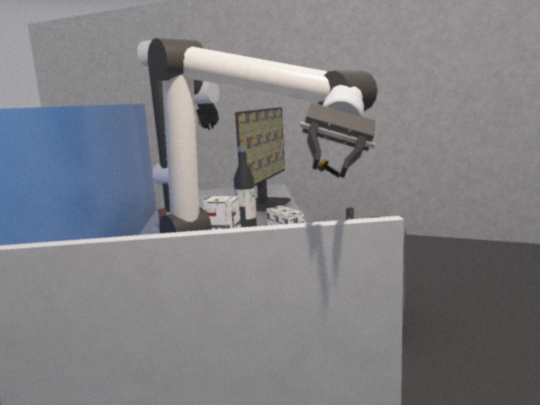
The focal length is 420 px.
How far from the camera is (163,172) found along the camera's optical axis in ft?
5.447

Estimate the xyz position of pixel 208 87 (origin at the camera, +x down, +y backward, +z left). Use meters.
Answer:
(-0.469, -1.695, 0.249)

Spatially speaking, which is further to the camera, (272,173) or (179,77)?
(272,173)

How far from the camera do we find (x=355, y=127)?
679 mm

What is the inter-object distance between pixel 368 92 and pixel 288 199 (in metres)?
1.147

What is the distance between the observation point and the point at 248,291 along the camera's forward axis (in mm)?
664

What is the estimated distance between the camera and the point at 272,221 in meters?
1.498

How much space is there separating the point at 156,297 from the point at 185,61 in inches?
17.80

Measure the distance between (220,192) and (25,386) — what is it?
156.3 centimetres

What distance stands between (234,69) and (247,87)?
0.042m

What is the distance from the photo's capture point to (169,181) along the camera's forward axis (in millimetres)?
908

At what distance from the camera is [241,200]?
4.978 feet

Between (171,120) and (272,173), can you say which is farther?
(272,173)

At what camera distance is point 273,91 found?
2.669 ft

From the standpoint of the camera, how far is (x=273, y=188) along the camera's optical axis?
2.219m

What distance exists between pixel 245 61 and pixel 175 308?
1.545ft

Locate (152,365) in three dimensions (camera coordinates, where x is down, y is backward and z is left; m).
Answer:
(0.259, -0.681, 0.186)

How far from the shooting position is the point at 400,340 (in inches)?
27.82

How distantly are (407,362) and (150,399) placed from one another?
6.125 ft

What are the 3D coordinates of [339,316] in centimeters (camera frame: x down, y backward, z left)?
(18.5, -68.7, -11.3)
